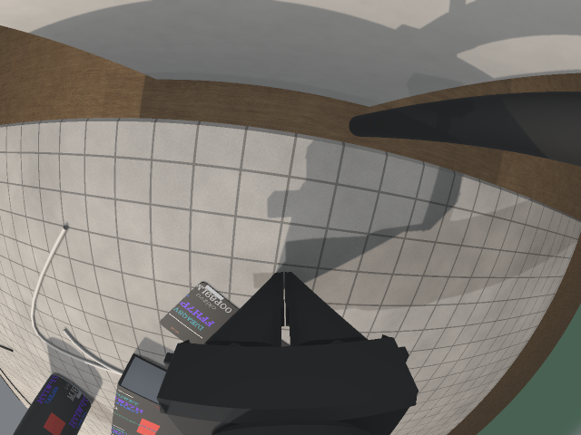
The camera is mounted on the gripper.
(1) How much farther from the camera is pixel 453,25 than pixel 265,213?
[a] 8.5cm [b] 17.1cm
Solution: [a]
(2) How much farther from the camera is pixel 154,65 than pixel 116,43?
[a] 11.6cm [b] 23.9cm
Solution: [b]
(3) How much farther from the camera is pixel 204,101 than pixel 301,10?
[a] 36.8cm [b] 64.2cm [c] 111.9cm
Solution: [b]
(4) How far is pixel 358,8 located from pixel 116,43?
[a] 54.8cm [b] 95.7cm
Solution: [a]
